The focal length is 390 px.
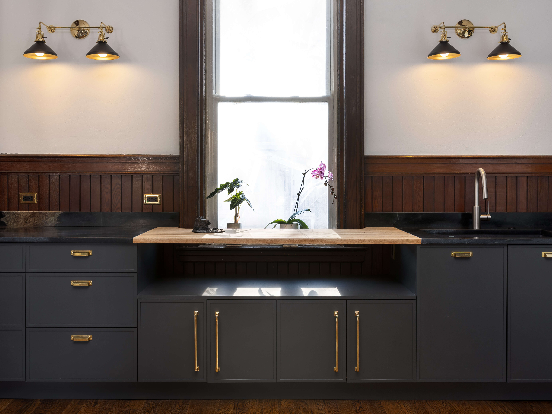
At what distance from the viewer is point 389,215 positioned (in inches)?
107

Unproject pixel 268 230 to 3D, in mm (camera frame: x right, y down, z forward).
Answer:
(-46, 148, 2470)

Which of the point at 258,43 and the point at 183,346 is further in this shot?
the point at 258,43

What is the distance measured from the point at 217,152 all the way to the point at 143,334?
1.31 m

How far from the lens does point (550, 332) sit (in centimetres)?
217

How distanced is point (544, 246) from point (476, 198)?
0.52 m

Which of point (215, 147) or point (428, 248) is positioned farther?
point (215, 147)

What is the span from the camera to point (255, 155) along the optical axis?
278 centimetres

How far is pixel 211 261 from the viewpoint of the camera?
8.80ft

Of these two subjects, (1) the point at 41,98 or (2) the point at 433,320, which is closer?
(2) the point at 433,320

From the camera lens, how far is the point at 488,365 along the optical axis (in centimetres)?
218

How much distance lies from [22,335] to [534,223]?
331 cm

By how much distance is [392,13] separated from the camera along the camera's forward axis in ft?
8.79

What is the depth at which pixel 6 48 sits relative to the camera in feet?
8.85

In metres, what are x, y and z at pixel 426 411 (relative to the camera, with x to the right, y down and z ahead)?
(0.83, 1.12, 2.14)

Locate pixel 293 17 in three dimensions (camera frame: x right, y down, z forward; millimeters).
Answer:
(123, -1335, 2738)

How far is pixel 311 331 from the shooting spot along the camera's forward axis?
2162mm

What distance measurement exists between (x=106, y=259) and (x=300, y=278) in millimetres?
1182

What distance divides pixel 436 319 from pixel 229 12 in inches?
94.7

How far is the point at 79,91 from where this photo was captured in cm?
270

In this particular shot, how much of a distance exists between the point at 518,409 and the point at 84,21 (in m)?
3.64
